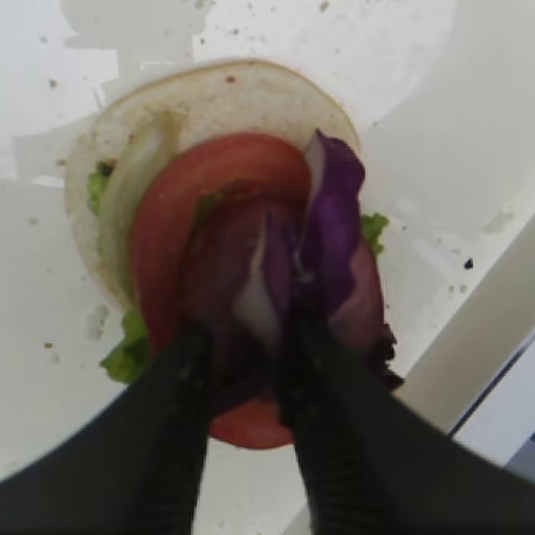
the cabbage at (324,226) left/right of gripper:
right
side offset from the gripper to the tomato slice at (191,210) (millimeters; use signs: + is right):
-16
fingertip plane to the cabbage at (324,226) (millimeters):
13
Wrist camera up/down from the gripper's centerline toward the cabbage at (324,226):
up
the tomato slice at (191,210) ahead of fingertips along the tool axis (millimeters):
35
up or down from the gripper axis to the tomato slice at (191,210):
up
